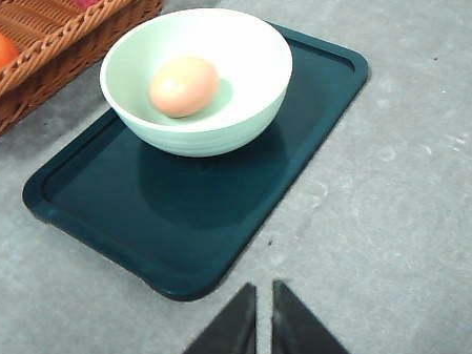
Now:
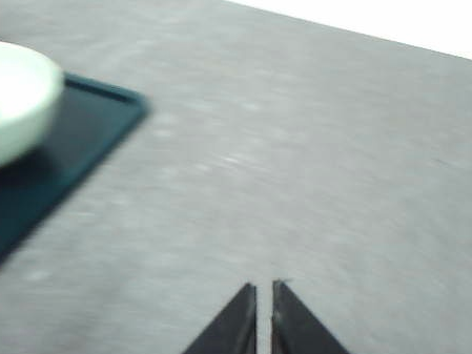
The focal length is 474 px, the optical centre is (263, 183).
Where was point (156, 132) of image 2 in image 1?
[377, 102]
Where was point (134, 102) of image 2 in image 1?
[355, 66]
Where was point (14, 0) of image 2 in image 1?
out of view
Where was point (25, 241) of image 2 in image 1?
[265, 222]
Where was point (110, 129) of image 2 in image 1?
[334, 101]
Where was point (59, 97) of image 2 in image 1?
hidden
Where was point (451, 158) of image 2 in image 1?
out of view
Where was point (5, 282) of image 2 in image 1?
[252, 263]
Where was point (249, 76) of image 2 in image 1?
out of view
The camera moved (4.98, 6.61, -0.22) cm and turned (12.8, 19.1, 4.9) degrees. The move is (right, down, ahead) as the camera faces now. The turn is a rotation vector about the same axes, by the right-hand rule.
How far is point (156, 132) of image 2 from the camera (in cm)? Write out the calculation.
Same point in image 1: (377, 102)
Lens distortion: small
Corrected for the turn = (377, 102) rotated by (-12.8, -19.1, -4.9) degrees = (213, 208)
Parallax in y = 208 - 132 = 76 px
Pixels from centre = 208 - 183 = 25 px
Depth = (focal length × move down - pixels from centre × move ahead) / parallax = (474 × 6.61 - 25 × (-0.22)) / 76 = (3133.14 - (-5.5)) / 76 = 3138.64 / 76 = 41.3 cm
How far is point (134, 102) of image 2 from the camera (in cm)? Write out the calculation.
Same point in image 1: (355, 66)
Lens distortion: small
Corrected for the turn = (355, 66) rotated by (-12.8, -19.1, -4.9) degrees = (189, 175)
Parallax in y = 175 - 102 = 73 px
Pixels from centre = 175 - 183 = -8 px
Depth = (focal length × move down - pixels from centre × move ahead) / parallax = (474 × 6.61 - (-8) × (-0.22)) / 73 = (3133.14 - 1.76) / 73 = 3131.38 / 73 = 42.9 cm
